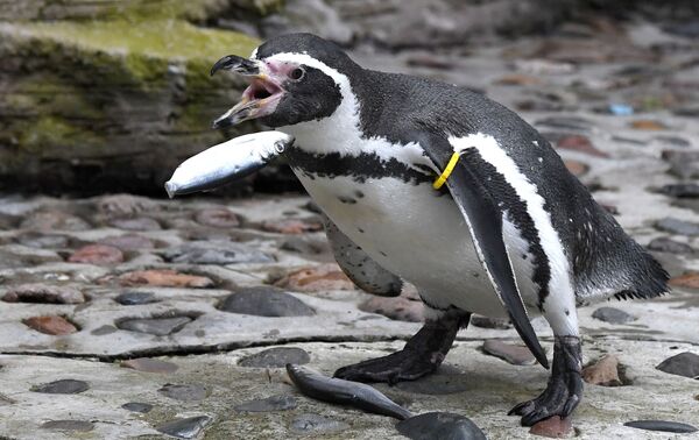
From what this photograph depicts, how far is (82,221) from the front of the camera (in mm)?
10937

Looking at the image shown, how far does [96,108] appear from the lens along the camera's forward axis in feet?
37.6

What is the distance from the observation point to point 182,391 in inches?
283

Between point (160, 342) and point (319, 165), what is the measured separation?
4.71 feet

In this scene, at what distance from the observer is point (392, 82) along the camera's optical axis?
709cm

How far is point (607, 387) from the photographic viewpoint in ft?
24.8

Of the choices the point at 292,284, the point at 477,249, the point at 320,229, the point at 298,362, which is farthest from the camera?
the point at 320,229

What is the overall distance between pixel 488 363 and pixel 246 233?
3.03 meters

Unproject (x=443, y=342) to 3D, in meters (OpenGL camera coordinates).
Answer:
(0.26, -0.34, -7.72)

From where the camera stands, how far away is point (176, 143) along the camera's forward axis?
11555 millimetres

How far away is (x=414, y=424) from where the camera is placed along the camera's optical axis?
6711 mm

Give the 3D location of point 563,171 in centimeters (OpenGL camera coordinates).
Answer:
(57, 13, -733)

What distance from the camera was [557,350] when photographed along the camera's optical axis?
7.17m

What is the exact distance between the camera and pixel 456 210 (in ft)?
22.1

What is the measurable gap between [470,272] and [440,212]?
26 cm

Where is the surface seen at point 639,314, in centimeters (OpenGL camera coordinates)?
(94, -31, -895)

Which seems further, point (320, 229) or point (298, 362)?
point (320, 229)

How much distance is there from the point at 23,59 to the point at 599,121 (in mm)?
4340

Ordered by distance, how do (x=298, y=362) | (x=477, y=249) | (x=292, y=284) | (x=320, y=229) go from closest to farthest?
(x=477, y=249), (x=298, y=362), (x=292, y=284), (x=320, y=229)

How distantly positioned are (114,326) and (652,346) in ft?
5.25

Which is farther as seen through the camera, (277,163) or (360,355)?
(277,163)

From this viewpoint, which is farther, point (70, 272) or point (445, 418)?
point (70, 272)

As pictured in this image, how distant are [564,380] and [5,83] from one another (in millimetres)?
4672
